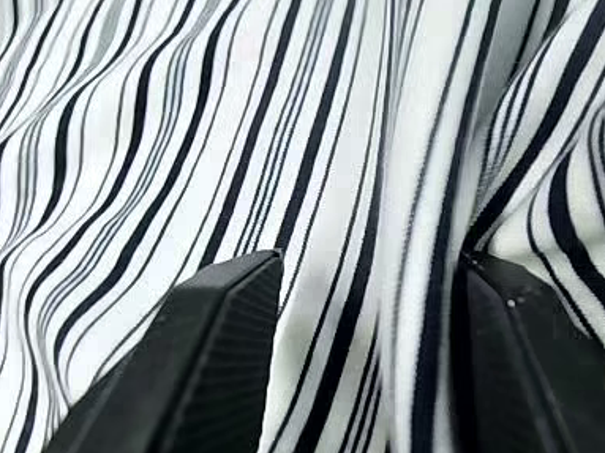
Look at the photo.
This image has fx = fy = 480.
How far is point [417, 444] from me, looking through this camera? Reply in plain English.

That's 0.074 m.

How far is point [60, 84] from me, looking through this camera? Reply in plain English.

That's 0.204 m.

How far is point [206, 150] from me, looking through this camera? Reply in plain English.

That's 0.153 m.

